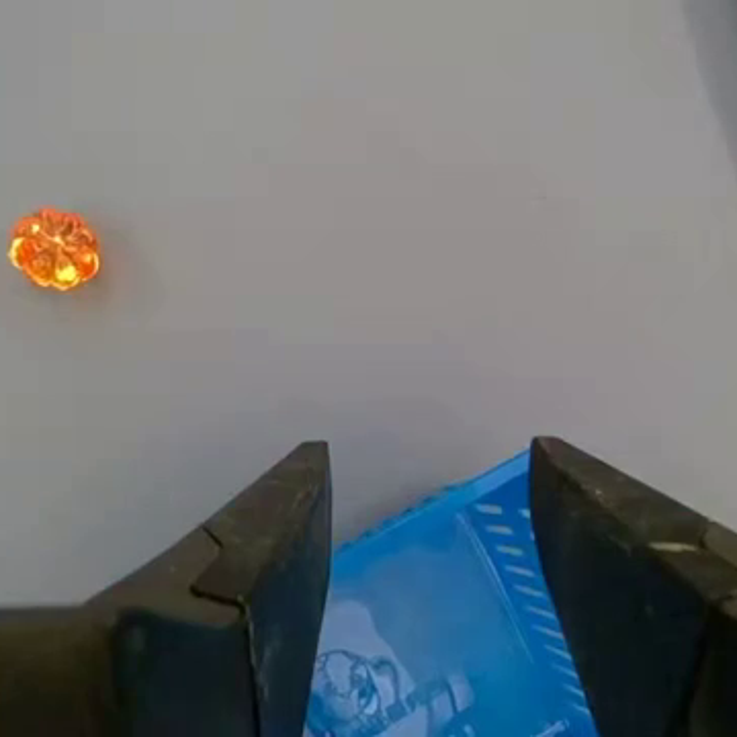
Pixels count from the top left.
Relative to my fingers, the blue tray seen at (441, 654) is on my right.
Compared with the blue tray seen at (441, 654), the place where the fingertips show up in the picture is higher.
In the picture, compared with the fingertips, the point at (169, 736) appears lower.
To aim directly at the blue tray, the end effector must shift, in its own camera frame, down.
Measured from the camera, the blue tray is 21 cm away.
